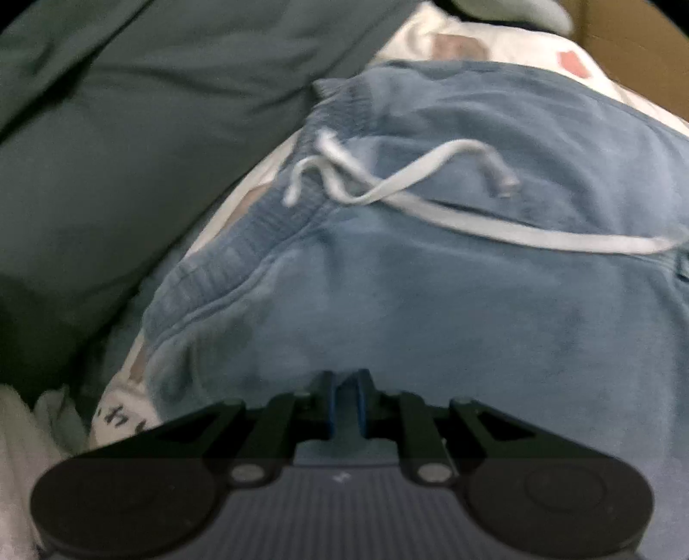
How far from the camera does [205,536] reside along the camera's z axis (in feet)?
0.130

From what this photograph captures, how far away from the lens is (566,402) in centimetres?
11.7

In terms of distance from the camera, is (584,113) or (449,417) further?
(584,113)

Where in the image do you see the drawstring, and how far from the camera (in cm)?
(431, 207), 18.7 cm

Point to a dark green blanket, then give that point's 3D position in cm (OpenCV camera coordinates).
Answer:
(129, 129), at (-16.8, -13.4, 18.0)

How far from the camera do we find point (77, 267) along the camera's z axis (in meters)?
0.180

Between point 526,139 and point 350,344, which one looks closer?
point 350,344

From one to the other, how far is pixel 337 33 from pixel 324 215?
0.799 ft

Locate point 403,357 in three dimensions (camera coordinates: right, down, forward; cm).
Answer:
(2.9, 2.7, 15.1)

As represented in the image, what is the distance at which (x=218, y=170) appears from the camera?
0.257 metres

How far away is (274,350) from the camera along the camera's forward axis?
16.6 cm

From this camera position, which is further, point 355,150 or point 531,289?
point 355,150

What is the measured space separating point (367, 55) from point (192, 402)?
395 millimetres

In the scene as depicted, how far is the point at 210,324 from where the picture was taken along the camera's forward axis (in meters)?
0.167

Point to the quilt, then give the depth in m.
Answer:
(108, 151), 0.173 m

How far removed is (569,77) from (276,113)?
1.140ft

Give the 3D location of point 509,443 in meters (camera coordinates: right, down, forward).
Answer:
(0.042, 0.036, 0.066)

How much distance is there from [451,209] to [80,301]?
28.5 centimetres

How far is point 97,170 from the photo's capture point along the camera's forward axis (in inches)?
6.72

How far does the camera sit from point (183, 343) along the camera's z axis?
0.524 ft
